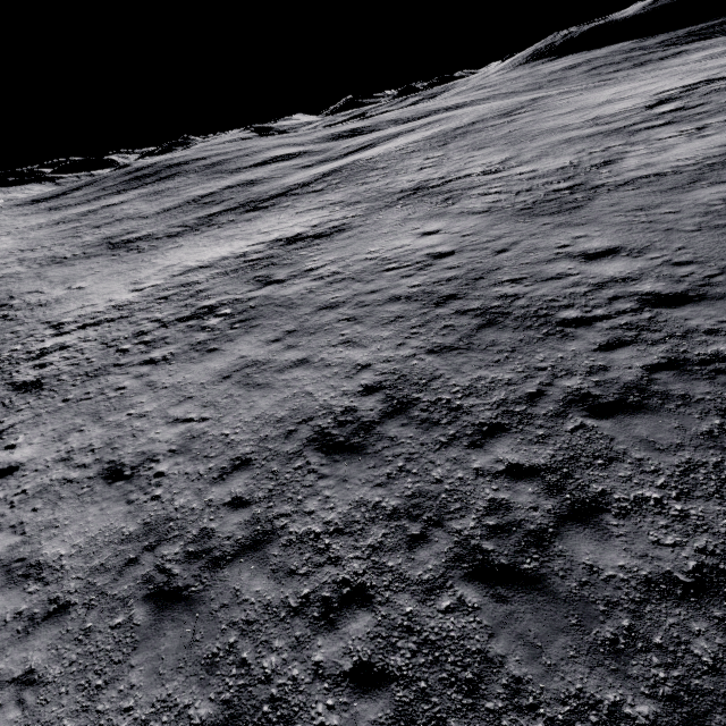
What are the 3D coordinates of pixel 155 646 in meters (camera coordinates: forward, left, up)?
(6.08, 3.47, -4.74)

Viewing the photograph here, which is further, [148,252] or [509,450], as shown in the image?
[148,252]

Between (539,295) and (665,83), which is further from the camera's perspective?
(665,83)

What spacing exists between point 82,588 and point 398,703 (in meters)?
6.45

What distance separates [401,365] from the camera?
1013 centimetres

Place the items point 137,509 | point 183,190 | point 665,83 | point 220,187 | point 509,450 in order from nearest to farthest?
1. point 509,450
2. point 137,509
3. point 665,83
4. point 220,187
5. point 183,190

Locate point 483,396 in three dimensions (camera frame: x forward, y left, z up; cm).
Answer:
(845, -281, -78)

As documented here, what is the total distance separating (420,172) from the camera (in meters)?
28.3

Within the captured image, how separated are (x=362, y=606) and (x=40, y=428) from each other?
42.1ft

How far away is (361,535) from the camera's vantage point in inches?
264

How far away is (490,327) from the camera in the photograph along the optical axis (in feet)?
34.2

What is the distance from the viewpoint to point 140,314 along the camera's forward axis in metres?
19.3

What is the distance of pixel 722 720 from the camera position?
4.11 m

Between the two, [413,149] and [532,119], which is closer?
[532,119]

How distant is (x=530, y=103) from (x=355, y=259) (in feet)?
130

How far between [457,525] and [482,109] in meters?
60.8

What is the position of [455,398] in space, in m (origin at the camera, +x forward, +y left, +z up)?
(8.62, -2.20, -0.85)

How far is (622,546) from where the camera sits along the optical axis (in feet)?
18.2

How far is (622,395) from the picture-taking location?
7.53 m

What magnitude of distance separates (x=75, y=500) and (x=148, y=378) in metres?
5.14

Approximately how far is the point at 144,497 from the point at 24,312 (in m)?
25.2

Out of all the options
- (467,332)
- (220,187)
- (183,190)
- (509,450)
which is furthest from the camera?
(183,190)

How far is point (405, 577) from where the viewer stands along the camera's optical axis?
5988 mm
